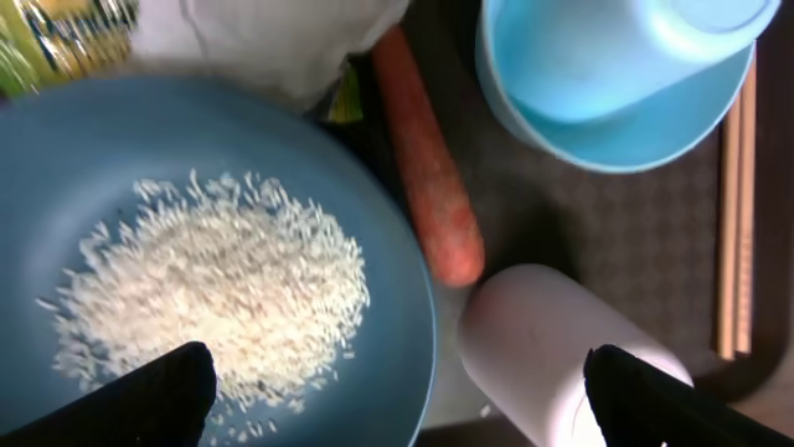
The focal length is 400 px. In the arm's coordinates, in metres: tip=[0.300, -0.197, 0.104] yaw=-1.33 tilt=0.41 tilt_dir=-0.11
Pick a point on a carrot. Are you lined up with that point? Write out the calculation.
Carrot: at (442, 215)
Going straight down, the gripper lands at: (365, 279)
Offset right in the image ≈ 0.032 m
Offset up in the image ≈ 0.032 m
Image right, in the arm's axes = (cos(yaw), sin(yaw)) = (cos(-1.33), sin(-1.33)) = (0.238, -0.971)
Image up, in the arm's axes = (-sin(yaw), cos(yaw)) = (0.971, 0.238)
Move = offset right * image right + offset up * image up = 0.032 * (0.238, -0.971) + 0.032 * (0.971, 0.238) = (0.039, -0.023) m
Goal = tip + move = (0.300, -0.197) + (0.039, -0.023) = (0.339, -0.220) m
Distance to move = sqrt(0.039^2 + (-0.023)^2) = 0.045 m
Lined up (within 0.02 m)? 0.045 >= 0.02, so no
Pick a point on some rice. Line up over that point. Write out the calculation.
Rice: at (230, 272)
Going straight down, the gripper lands at: (365, 279)
Offset right in the image ≈ -0.063 m
Offset up in the image ≈ 0.005 m
Image right, in the arm's axes = (cos(yaw), sin(yaw)) = (cos(-1.33), sin(-1.33)) = (0.238, -0.971)
Image up, in the arm's axes = (-sin(yaw), cos(yaw)) = (0.971, 0.238)
Move = offset right * image right + offset up * image up = -0.063 * (0.238, -0.971) + 0.005 * (0.971, 0.238) = (-0.010, 0.062) m
Goal = tip + move = (0.300, -0.197) + (-0.010, 0.062) = (0.290, -0.135) m
Distance to move = sqrt((-0.010)^2 + 0.062^2) = 0.063 m
Lined up before the move (within 0.02 m)? 0.063 >= 0.02, so no
